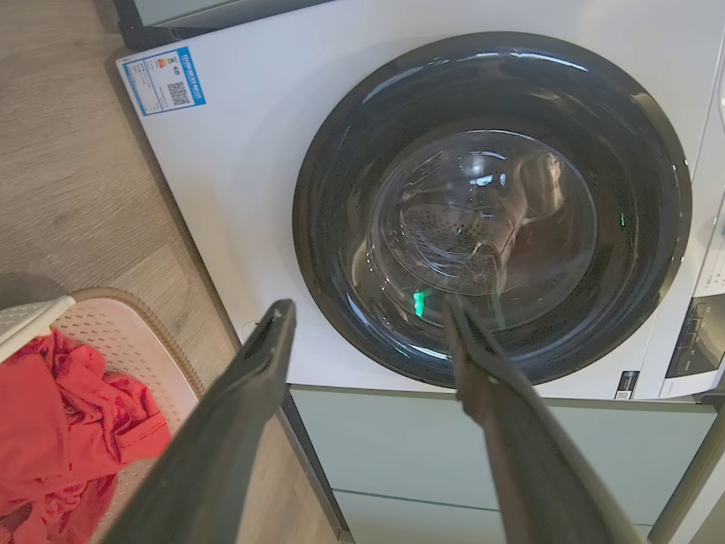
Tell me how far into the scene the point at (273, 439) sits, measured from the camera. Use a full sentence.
From the lens, the point at (273, 439) is about 90.2 cm away.

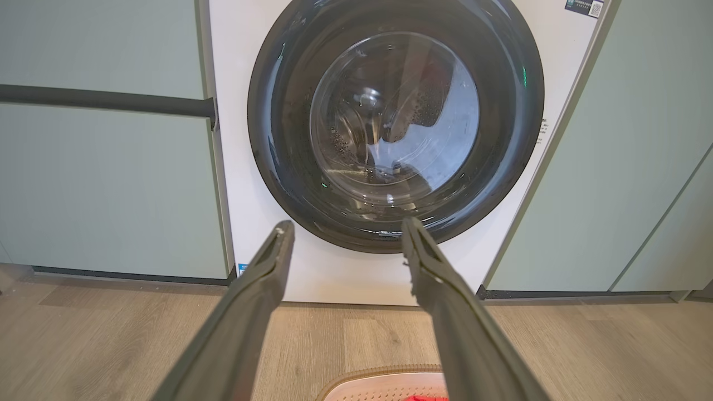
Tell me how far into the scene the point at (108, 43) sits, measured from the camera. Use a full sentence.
From the lens, the point at (108, 43) is about 39.2 cm away.

